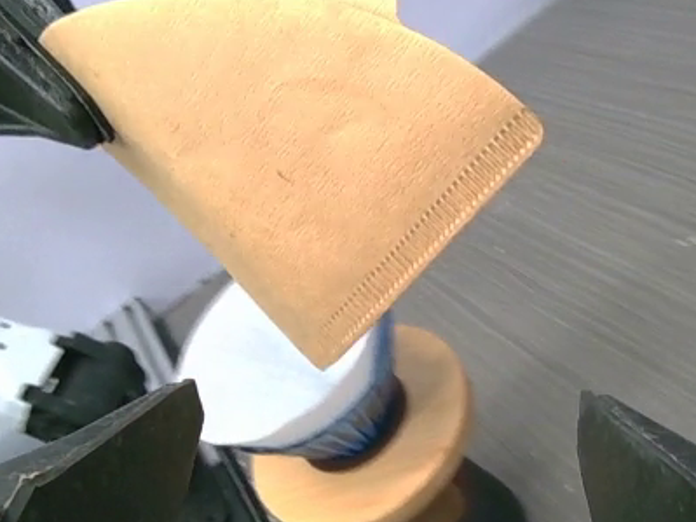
Does the brown paper coffee filter at column 321, row 144 lie on the left-hand or right-hand side of the gripper?
=> Left
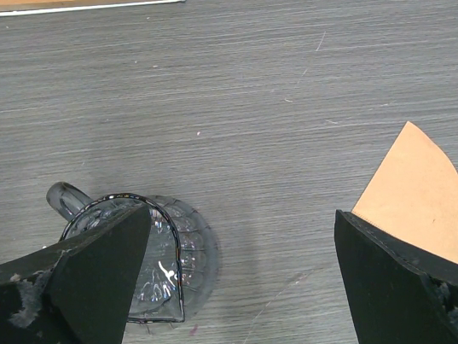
Does the brown paper coffee filter at column 416, row 200 lie on the left-hand or right-hand side of the gripper?
=> Right
